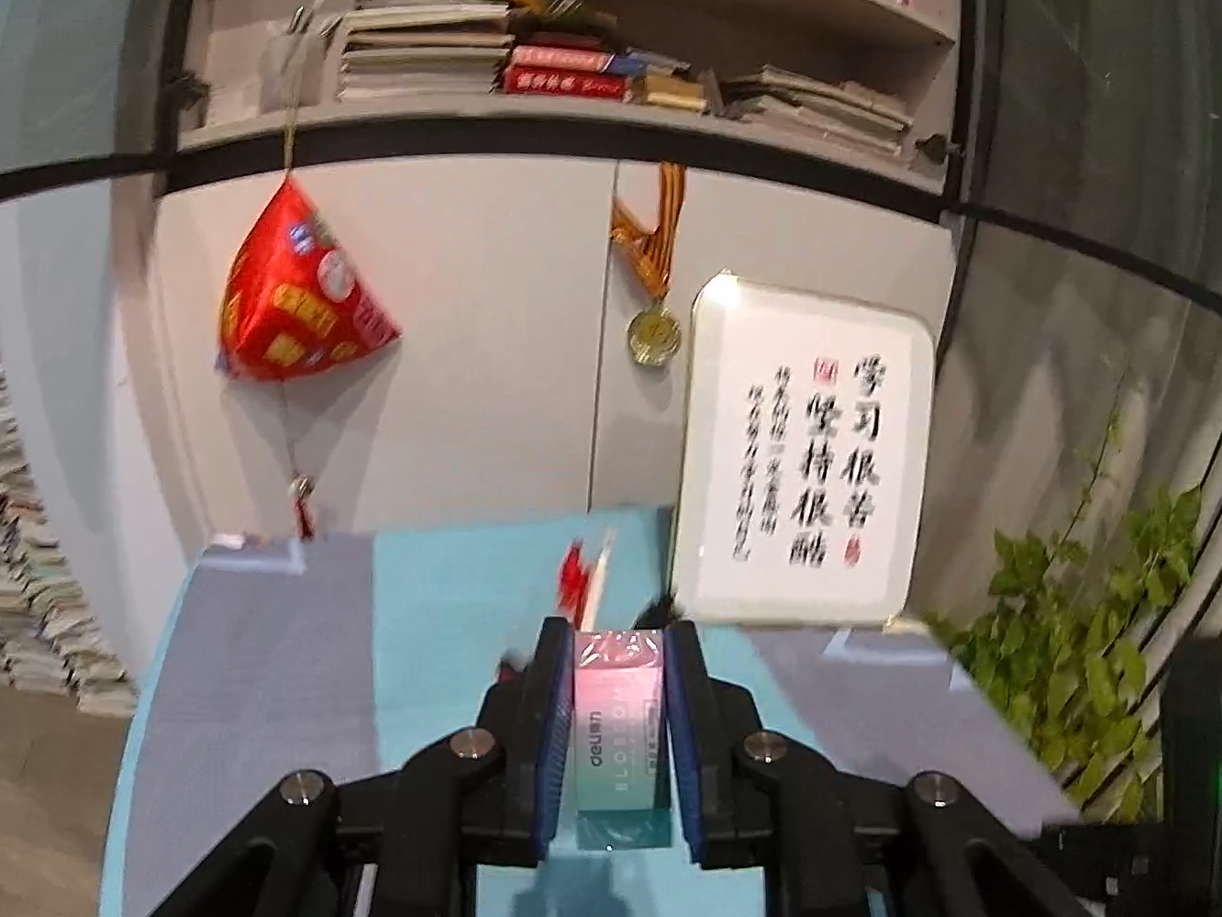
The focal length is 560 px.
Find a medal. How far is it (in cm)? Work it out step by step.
Position in the image: (656, 336)
Endpoints: (654, 305), (654, 366)
Size in the image = 366 - 305 = 61 px
Actual size ≈ 7.1 cm
Distance = focal length * actual size / size in the image = 560 * 7.1 / 61 = 65.2 cm
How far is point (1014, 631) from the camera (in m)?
0.477
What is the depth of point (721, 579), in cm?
38.7
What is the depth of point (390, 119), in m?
0.443
